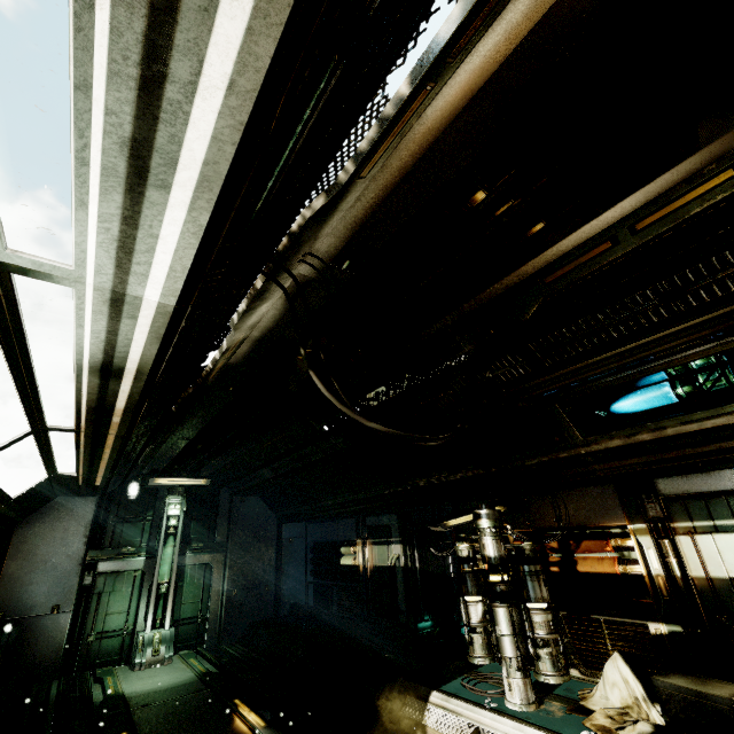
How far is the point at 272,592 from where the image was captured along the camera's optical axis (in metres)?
11.8

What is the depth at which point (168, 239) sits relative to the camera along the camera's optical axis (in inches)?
75.3

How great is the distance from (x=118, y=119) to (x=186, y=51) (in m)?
0.40

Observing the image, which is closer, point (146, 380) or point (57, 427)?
point (146, 380)

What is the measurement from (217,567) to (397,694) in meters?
7.46

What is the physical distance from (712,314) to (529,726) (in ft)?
16.1

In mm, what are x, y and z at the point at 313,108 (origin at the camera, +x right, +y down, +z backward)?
(-223, -1082, -1535)

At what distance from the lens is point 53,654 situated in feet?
28.3

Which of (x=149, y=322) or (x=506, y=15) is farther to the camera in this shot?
(x=149, y=322)

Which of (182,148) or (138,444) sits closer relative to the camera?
(182,148)

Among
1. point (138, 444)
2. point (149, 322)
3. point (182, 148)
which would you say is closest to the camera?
point (182, 148)

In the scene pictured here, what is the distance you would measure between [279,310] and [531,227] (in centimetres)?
240

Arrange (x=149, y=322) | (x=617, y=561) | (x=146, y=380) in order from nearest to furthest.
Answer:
(x=149, y=322) → (x=146, y=380) → (x=617, y=561)

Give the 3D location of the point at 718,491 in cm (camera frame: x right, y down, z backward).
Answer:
(450, 159, -470)

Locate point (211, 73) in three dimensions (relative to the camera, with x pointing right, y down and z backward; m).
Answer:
(-0.53, -1.00, -1.26)

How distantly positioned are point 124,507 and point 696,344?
43.0 ft

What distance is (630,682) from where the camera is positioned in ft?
14.6

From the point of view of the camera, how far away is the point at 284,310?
3.71 meters

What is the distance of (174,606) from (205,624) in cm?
106

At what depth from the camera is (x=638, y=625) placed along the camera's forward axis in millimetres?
5191

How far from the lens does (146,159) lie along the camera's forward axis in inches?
59.8

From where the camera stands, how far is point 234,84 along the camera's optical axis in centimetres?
129

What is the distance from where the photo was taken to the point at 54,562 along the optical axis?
923 centimetres
